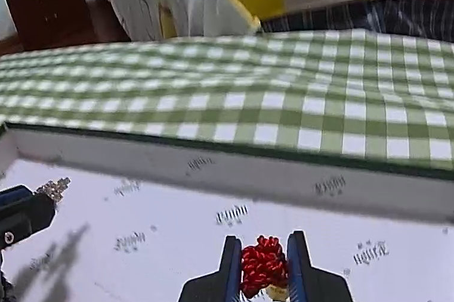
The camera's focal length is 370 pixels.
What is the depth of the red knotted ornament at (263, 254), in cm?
12.3
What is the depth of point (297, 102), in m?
0.25
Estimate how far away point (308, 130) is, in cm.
23.4
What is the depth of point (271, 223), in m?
0.19
